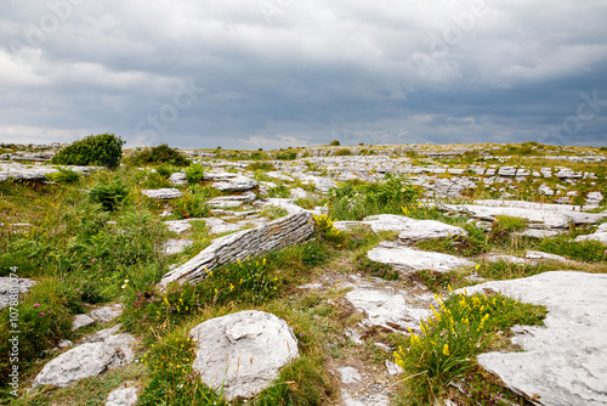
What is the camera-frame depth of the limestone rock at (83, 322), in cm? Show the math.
Opposite edges: (71, 329), (94, 320)
True span across the line of sight ~ 36.5 cm
Span in pixels = sqrt((94 - 71)**2 + (329 - 320)**2) = 25 px
Focal length ~ 280 px
Depth = focal length * true span / span in pixels = 280 * 36.5 / 25 = 408.8 cm
